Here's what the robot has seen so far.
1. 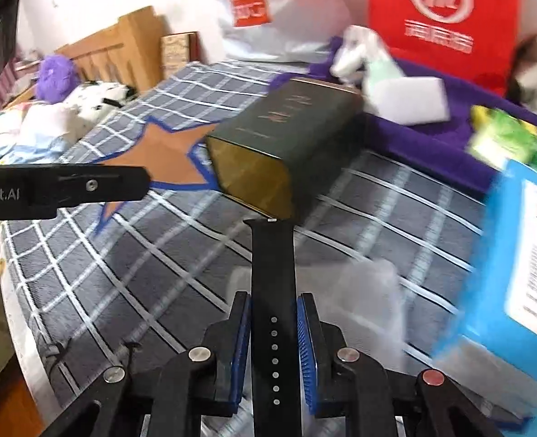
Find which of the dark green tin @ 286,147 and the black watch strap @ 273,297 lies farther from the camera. Farther: the dark green tin
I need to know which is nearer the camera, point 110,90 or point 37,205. Point 37,205 is nearer the lens.
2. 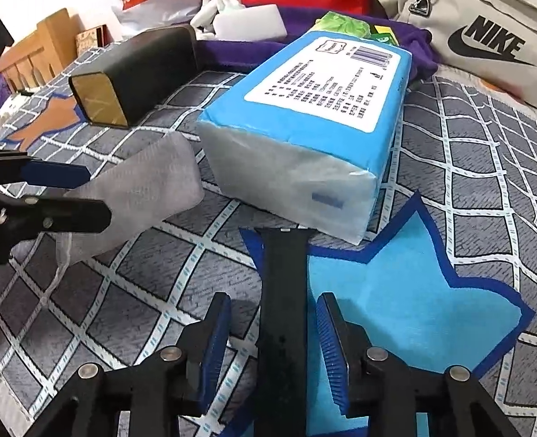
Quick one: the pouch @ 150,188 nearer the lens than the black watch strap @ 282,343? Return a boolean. False
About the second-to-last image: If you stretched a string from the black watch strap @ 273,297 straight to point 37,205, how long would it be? I'd say 10.5cm.
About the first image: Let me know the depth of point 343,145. Close to 21.1cm.
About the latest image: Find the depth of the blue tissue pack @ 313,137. Depth: 10.9cm.
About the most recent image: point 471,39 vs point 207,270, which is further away Point 471,39, I'd say.
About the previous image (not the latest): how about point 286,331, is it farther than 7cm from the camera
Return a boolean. True
